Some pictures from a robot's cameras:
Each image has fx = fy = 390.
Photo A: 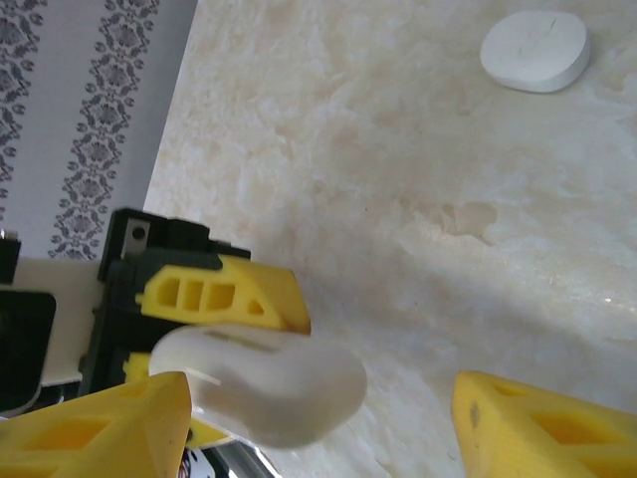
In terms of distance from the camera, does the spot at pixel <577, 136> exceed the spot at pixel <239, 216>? No
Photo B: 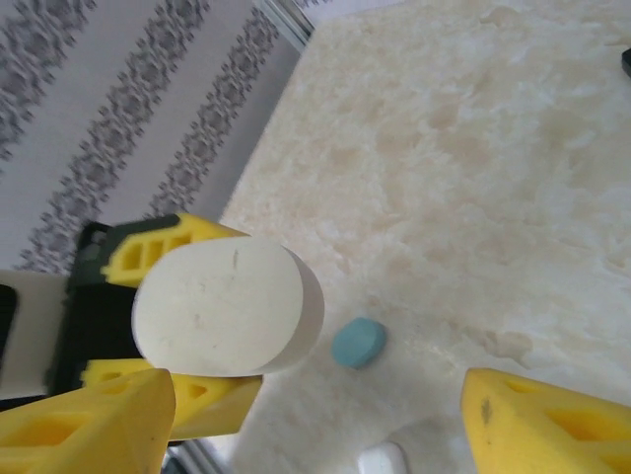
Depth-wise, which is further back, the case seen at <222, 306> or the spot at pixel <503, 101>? The spot at pixel <503, 101>
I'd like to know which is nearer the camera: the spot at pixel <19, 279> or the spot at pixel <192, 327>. The spot at pixel <192, 327>
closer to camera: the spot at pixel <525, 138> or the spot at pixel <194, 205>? The spot at pixel <525, 138>
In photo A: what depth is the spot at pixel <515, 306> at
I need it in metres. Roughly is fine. 0.24m
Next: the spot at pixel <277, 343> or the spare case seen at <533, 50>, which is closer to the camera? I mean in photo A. The spot at pixel <277, 343>
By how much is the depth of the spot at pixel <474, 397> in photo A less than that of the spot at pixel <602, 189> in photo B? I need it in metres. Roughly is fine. 0.25m
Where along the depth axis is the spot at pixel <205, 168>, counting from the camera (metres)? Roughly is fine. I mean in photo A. 0.51m
